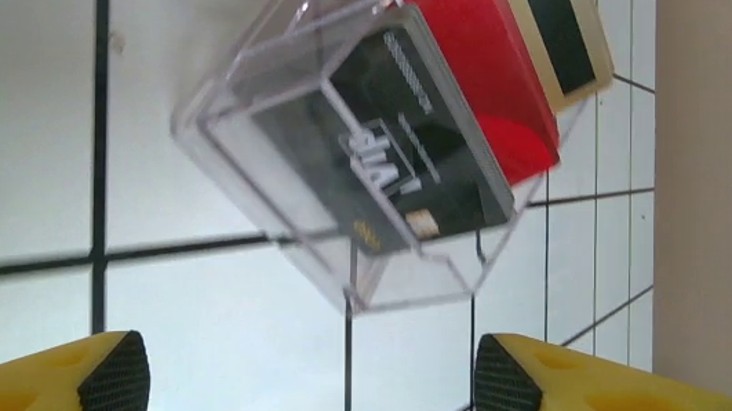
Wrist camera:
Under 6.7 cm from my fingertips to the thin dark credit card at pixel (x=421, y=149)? No
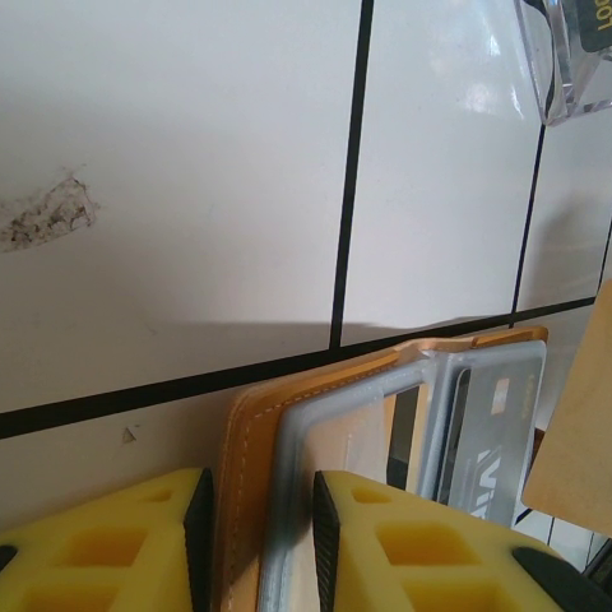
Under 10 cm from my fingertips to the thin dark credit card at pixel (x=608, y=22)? No
